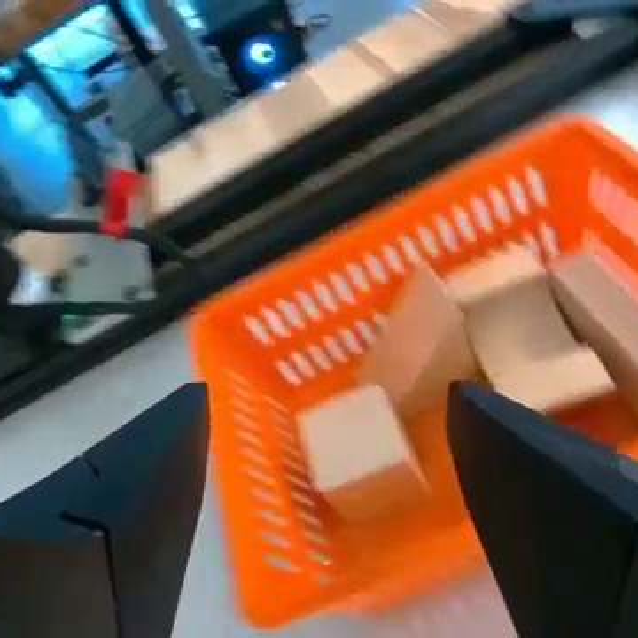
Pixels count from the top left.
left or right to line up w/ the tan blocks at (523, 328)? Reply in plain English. Relative to the end effector, the tan blocks at (523, 328) falls on the right.
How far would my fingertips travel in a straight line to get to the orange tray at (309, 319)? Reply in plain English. Distance from the claw tips to the orange tray at (309, 319) is estimated at 0.138 m.
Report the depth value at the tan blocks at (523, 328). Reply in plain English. From the lens, the tan blocks at (523, 328) is about 0.213 m away.
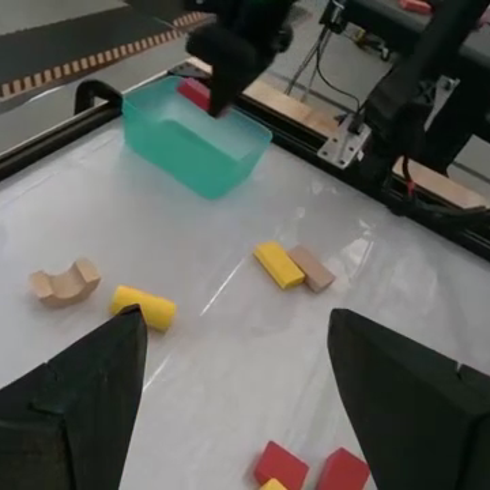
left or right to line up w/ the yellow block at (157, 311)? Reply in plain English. Relative to the end effector, the yellow block at (157, 311) falls on the left.
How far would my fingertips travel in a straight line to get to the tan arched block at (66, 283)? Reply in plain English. Distance from the claw tips to the tan arched block at (66, 283) is estimated at 0.348 m.
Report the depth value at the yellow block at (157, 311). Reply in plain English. From the lens, the yellow block at (157, 311) is about 0.416 m away.
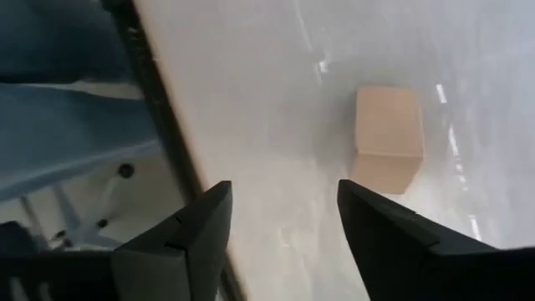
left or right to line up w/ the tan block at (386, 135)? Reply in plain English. Relative to the end effector, the tan block at (386, 135) falls on the right.
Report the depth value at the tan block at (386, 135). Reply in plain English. From the lens, the tan block at (386, 135) is about 0.133 m away.
